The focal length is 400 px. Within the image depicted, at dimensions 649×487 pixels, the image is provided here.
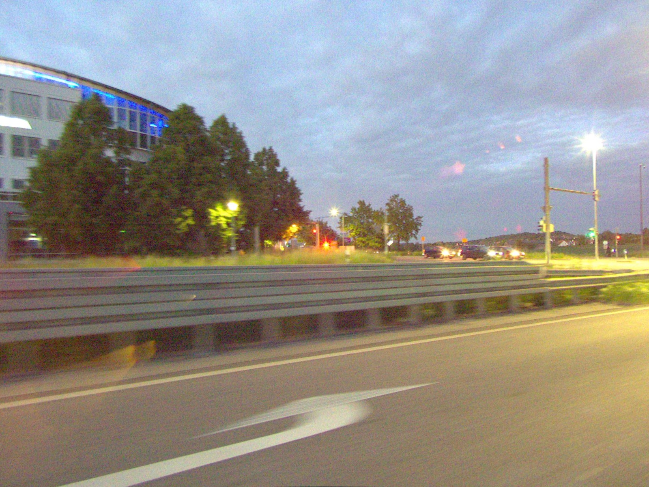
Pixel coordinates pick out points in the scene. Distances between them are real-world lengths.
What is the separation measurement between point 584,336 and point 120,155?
111ft

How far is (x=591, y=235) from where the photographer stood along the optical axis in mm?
40235

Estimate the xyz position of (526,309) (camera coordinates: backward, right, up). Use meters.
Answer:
(-9.66, 4.90, -1.55)

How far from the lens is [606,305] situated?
10400mm

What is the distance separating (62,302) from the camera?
14.3ft

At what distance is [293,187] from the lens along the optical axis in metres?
47.4

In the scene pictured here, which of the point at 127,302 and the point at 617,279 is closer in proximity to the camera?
the point at 127,302

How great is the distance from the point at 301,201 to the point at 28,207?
29.3 metres

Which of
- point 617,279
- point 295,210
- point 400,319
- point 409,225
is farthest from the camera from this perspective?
point 409,225

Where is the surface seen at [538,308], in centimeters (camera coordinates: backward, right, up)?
(-989, 532, -155)

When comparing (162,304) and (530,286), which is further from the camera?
(530,286)

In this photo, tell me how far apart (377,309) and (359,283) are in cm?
93

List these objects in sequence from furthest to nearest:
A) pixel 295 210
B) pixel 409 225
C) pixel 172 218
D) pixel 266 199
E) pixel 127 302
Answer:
pixel 409 225 > pixel 295 210 > pixel 266 199 > pixel 172 218 > pixel 127 302

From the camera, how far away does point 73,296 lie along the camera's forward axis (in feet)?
14.7

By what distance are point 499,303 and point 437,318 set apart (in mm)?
2574

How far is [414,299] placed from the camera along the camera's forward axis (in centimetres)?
723

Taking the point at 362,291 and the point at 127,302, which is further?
the point at 362,291

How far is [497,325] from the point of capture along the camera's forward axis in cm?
755

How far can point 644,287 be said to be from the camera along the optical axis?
1122cm

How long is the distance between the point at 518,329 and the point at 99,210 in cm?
2789

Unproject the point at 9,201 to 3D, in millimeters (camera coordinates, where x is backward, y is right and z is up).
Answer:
(-30265, -23750, 3048)

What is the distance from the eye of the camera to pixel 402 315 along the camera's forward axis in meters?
8.07

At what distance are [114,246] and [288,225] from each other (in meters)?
19.0
